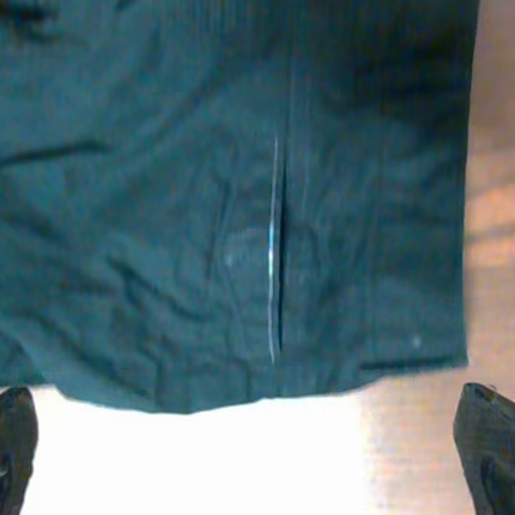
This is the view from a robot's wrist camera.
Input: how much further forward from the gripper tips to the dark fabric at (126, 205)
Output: Close to 17.3cm.
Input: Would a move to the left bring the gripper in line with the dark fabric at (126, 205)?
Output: yes
